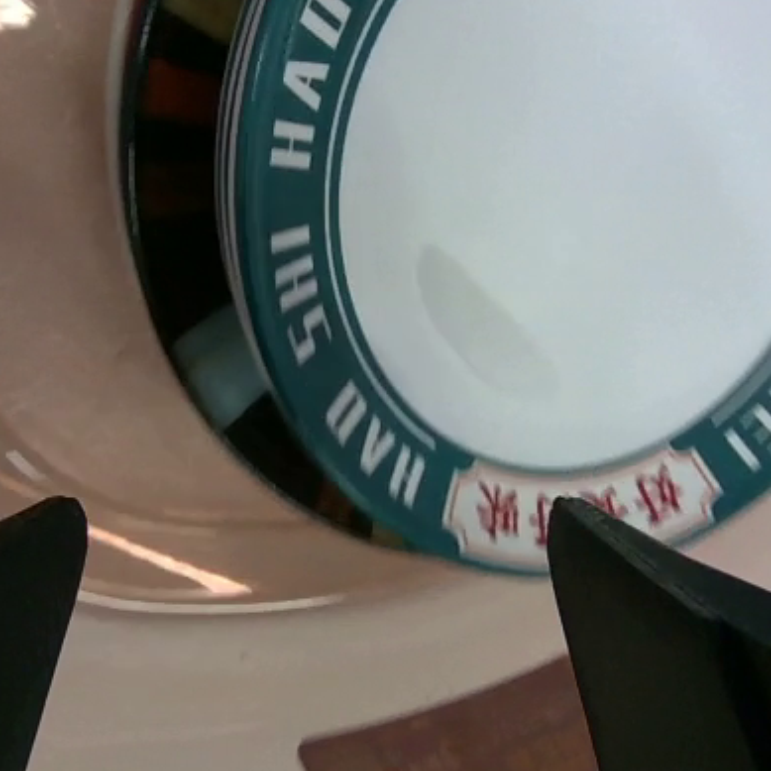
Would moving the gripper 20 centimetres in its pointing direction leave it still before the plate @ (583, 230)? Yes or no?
no
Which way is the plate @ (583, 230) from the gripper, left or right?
Right, I think.
